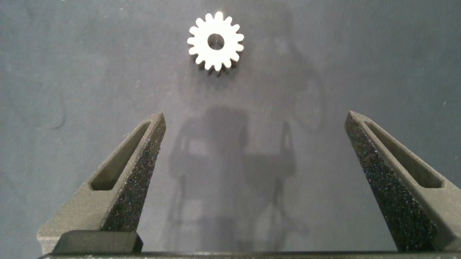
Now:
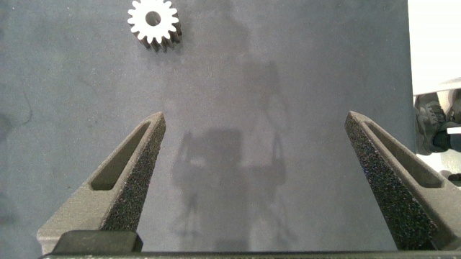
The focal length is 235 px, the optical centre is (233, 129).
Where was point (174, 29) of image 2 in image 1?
[237, 57]
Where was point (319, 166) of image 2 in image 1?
[355, 225]
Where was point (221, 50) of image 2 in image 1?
[279, 83]
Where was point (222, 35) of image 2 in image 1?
[283, 68]
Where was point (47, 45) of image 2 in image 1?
[92, 47]
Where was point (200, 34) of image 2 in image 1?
[259, 62]
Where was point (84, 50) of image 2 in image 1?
[131, 59]
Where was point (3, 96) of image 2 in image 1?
[39, 95]
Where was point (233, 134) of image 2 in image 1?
[272, 177]
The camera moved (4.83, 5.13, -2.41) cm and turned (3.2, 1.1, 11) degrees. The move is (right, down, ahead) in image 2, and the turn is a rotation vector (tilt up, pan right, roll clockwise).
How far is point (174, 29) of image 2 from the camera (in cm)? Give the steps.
In image 1: (237, 57)
Lens distortion: small
With the camera's turn undone = (237, 57) rotated by (-3.2, -1.1, -11) degrees = (220, 72)
Shift in x = 220 − 174 = 46 px
Pixels from centre = 220 − 233 = -13 px
Depth = (focal length × move right − pixels from centre × move ahead) ÷ shift = (235 × 4.83 − (-13) × (-2.41)) ÷ 46 = (1135.05 − 31.33) ÷ 46 = 1103.72 ÷ 46 = 24.0 cm
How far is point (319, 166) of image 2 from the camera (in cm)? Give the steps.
In image 1: (355, 225)
Lens distortion: small
With the camera's turn undone = (355, 225) rotated by (-3.2, -1.1, -11) degrees = (369, 214)
Shift in x = 369 − 319 = 50 px
Pixels from centre = 369 − 233 = 136 px
Depth = (focal length × move right − pixels from centre × move ahead) ÷ shift = (235 × 4.83 − 136 × (-2.41)) ÷ 50 = (1135.05 − (-327.76)) ÷ 50 = 1462.81 ÷ 50 = 29.3 cm
